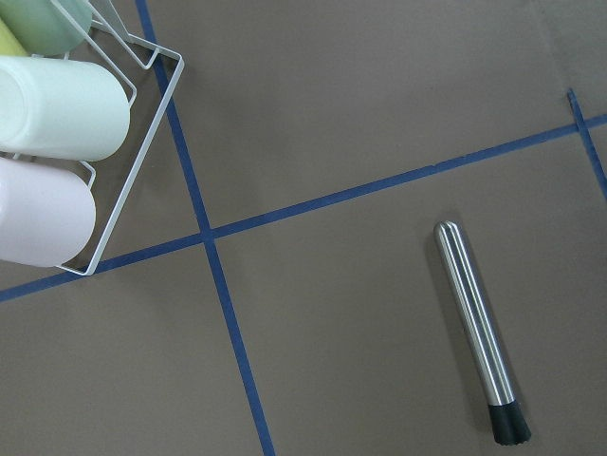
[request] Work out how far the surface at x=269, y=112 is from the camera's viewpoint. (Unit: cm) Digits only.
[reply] 43.9
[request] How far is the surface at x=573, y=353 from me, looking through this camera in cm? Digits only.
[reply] 43.3
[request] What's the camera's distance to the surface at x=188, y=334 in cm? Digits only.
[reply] 40.9
